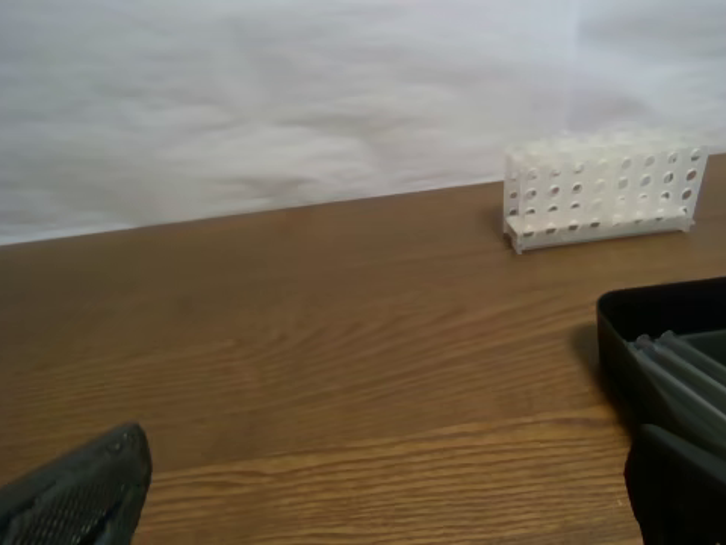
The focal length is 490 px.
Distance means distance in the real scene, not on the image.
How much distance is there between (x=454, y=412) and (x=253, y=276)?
10.35 inches

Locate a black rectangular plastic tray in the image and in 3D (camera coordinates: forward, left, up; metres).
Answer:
(617, 359), at (0.300, -0.161, -0.055)

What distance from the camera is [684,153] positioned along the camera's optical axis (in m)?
0.43

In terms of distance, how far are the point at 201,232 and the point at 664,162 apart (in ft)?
1.64

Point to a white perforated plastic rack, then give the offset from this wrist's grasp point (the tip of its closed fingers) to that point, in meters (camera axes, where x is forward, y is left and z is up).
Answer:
[605, 193], offset (0.349, -0.222, 0.110)

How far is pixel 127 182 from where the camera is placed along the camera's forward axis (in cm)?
61.5

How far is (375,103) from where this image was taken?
1.893 ft

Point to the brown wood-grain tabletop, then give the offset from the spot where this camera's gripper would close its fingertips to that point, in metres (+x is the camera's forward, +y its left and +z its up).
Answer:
(291, 333), offset (0.310, 0.063, -0.015)

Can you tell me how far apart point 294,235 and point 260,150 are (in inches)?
4.78

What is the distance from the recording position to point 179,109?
1.880 ft

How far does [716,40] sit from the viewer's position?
554mm

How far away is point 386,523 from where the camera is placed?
25.4 cm

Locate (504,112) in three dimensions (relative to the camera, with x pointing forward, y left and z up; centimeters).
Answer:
(58.7, -17.2, 19.4)

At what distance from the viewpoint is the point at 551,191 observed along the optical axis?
44.2cm

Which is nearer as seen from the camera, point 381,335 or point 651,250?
point 381,335

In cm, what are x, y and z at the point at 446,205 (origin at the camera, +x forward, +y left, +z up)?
(58.2, -10.1, 8.0)

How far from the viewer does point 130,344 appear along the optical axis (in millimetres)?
421

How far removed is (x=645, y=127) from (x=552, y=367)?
434mm

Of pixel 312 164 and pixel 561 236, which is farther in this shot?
pixel 312 164

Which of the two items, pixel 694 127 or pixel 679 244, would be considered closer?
pixel 679 244
